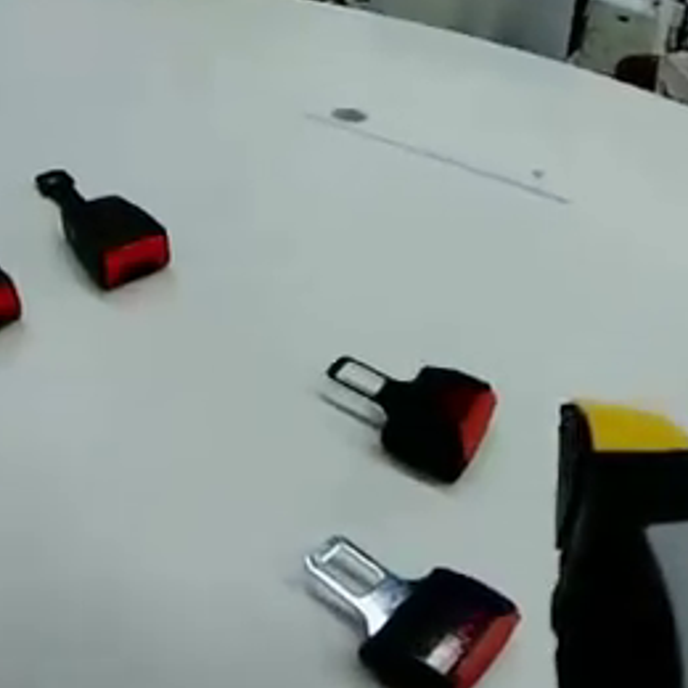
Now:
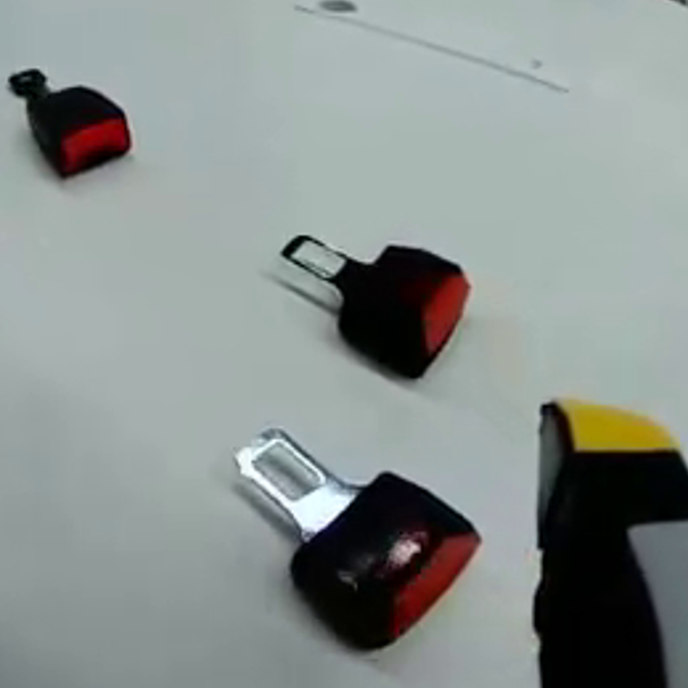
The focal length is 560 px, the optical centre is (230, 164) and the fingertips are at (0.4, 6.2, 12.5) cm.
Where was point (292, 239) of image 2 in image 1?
[335, 360]
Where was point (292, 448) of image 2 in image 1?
[355, 552]
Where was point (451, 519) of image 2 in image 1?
[496, 602]
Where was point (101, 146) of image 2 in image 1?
[142, 261]
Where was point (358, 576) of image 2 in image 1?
[422, 655]
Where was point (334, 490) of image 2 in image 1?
[394, 586]
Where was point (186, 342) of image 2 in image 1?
[243, 459]
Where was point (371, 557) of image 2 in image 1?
[431, 638]
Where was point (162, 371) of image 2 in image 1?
[224, 487]
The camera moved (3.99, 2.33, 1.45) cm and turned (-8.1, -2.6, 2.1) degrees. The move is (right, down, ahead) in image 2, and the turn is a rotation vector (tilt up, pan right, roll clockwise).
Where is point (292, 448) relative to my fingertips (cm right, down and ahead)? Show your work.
In image 1: (355, 552)
Lens distortion: too large to triangulate
Depth ≈ 18.2 cm
Right of the camera ≈ 2.2 cm
Down from the camera ≈ 10.2 cm
Offset = (right, down, depth) - fingertips = (2.2, 10.2, 18.2) - (0.4, 6.2, 12.5) = (1.8, 4.0, 5.7) cm
If I closed now, would that point be between the fingertips? no
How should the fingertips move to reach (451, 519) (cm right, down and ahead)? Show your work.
In image 1: (496, 602)
Lens distortion: too large to triangulate
Depth ≈ 13.6 cm
Right of the camera ≈ 6.7 cm
Down from the camera ≈ 10.9 cm
Offset = (right, down, depth) - fingertips = (6.7, 10.9, 13.6) - (0.4, 6.2, 12.5) = (6.3, 4.7, 1.1) cm
If I closed now, would that point be between the fingertips? no
